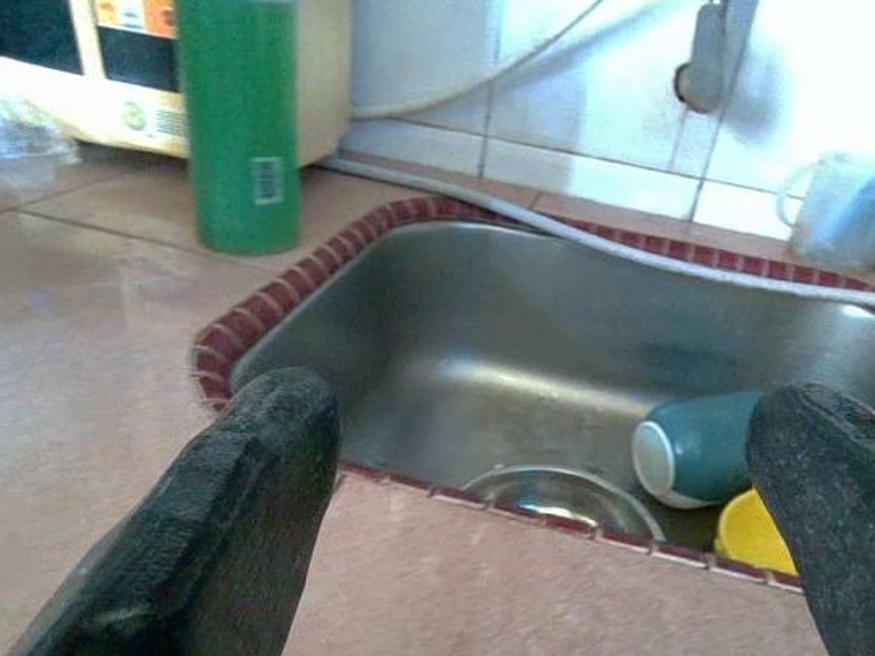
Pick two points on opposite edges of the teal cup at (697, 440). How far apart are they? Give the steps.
True size ≈ 8.2 cm
Edge pixels: (694, 396), (702, 506)
Apparent size = √((702 − 694)² + (506 − 396)²) = 110 px
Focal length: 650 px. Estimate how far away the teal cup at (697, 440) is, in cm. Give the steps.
Depth = focal length × true size / apparent size = 650 × 8.2 / 110 = 48.5 cm
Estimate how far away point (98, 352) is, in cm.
27.7
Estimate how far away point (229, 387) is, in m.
0.28
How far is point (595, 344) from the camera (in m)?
0.55
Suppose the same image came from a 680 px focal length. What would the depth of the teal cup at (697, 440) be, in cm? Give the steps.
Depth = focal length × true size / apparent size = 680 × 8.2 / 110 = 50.7 cm
